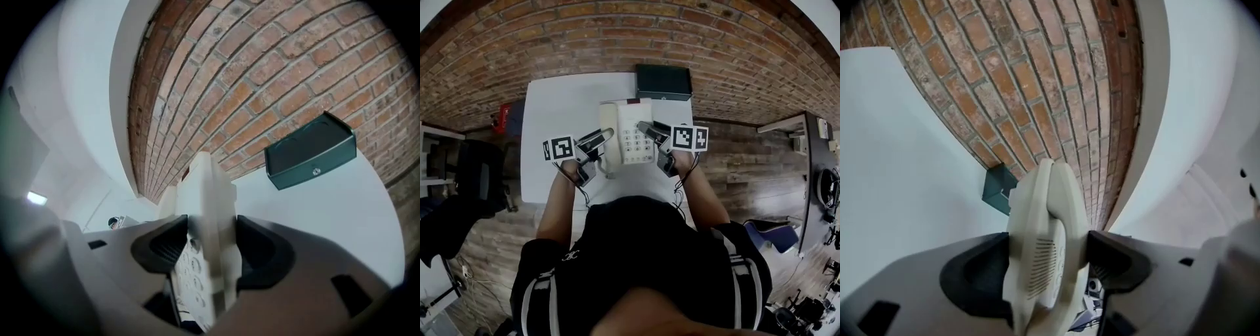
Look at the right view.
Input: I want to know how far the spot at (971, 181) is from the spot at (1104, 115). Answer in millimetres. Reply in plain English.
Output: The actual distance between the spot at (971, 181) and the spot at (1104, 115) is close to 531 millimetres.
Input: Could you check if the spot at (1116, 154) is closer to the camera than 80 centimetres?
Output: Yes
